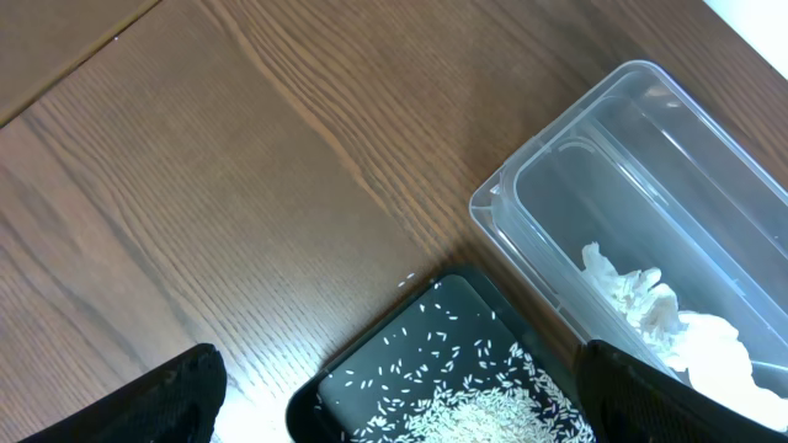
**Do I correct left or right to get aligned with the white tissue at (691,337)?**
Right.

**Estimate how much forward motion is left before the fingertips draw level with the white tissue at (691,337). (Unit: cm)**
15.9 cm.

